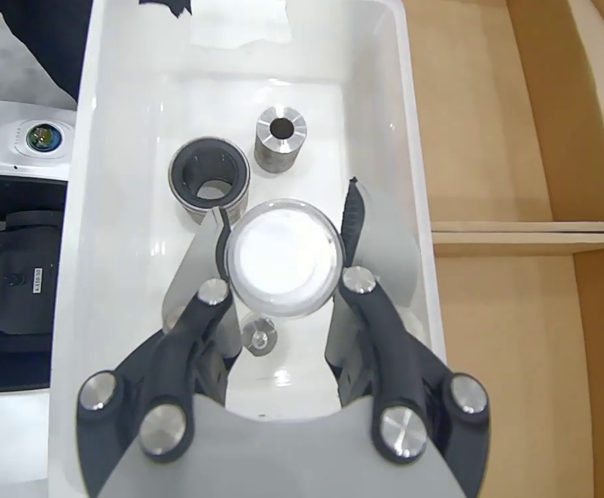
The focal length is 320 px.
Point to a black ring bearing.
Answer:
[208,179]

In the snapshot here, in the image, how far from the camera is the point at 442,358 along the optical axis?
7.29 inches

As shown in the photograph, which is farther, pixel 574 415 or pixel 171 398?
pixel 574 415

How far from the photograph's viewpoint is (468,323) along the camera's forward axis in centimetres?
29.0

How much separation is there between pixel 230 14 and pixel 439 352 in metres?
0.258

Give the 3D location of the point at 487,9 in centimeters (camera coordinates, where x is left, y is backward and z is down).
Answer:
(-21.4, -33.0, -27.4)

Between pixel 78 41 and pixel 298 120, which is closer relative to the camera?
pixel 298 120

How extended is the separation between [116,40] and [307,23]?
13.2cm

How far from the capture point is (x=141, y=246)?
248mm

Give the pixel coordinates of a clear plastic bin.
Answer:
(85, 243)

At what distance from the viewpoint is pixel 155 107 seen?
261 millimetres

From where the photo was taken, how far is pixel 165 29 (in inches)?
8.44

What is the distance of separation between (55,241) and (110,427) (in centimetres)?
62.0

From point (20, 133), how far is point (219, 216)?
0.530 meters

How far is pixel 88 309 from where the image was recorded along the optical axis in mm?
172

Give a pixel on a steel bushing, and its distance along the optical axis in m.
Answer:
(281, 136), 0.231 m

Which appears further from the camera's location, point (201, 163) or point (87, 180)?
point (201, 163)

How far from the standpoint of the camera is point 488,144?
31.2 cm

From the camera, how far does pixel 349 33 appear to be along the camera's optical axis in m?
0.230

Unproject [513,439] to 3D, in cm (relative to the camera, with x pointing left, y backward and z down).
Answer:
(-18.5, -28.9, 16.8)
